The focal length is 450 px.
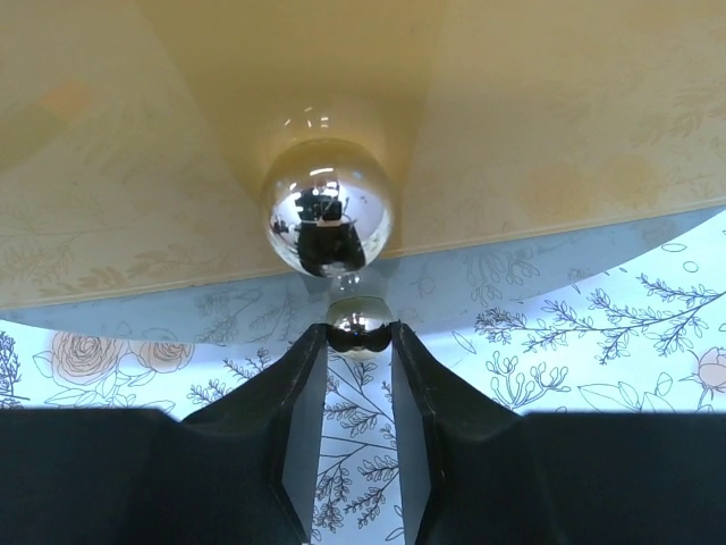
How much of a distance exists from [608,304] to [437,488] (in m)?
0.18

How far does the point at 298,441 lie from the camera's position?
0.08 m

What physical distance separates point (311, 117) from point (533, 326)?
15.4 cm

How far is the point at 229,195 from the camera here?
0.344ft

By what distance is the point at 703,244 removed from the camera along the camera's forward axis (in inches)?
8.26

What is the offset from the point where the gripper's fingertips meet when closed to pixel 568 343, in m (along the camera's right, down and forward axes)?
(0.093, 0.010, 0.049)

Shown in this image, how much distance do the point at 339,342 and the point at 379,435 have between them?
0.232 feet

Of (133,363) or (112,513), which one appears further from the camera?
(133,363)

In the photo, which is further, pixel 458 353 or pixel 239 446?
pixel 458 353

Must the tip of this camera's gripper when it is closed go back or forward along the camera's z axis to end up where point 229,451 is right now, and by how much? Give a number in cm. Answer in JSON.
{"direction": "back", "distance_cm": 10.5}

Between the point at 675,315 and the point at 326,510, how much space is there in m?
0.18

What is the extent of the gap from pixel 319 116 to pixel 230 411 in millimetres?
57

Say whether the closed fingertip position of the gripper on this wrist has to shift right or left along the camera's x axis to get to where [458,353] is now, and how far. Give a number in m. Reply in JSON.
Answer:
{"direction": "right", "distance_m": 0.044}

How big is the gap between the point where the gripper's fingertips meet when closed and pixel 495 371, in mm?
79

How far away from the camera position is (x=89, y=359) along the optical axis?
214 mm

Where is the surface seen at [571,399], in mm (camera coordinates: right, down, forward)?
(89, 52, 190)

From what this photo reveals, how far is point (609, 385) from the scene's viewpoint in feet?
0.62

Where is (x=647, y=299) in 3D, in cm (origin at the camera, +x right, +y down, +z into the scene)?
(13.0, 1.0, 20.3)

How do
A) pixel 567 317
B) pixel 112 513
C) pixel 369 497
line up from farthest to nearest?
pixel 567 317, pixel 369 497, pixel 112 513

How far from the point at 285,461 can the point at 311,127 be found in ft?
0.20

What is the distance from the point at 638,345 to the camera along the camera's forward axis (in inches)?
7.69

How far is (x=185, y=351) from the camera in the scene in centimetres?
21.1

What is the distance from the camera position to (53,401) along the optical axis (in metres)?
0.21

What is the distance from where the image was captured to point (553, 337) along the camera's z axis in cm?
20.0

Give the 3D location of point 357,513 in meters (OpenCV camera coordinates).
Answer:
(-0.002, 0.096, 0.180)

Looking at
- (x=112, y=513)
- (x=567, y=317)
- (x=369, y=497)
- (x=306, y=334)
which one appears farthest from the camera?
(x=567, y=317)
